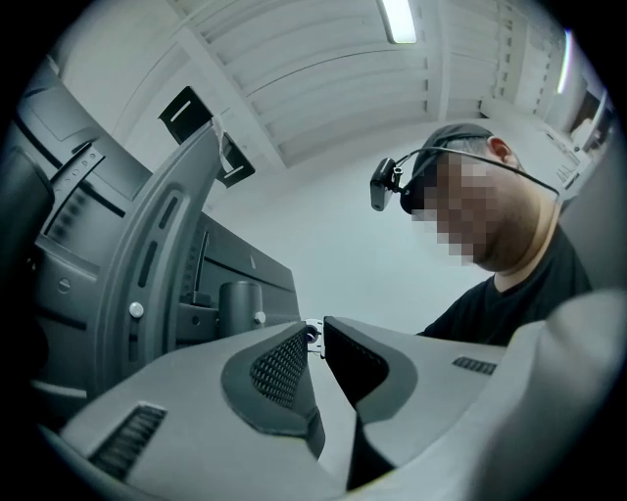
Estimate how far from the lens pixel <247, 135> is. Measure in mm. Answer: 1015 millimeters.
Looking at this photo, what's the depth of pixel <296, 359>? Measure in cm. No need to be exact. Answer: 9 centimeters.
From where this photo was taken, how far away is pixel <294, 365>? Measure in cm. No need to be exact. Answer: 9 centimeters.
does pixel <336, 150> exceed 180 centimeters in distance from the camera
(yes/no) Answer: No.
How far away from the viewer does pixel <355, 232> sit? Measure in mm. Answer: 1037 millimeters.
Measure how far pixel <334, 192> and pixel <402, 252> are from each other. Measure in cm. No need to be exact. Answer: 72 centimeters.
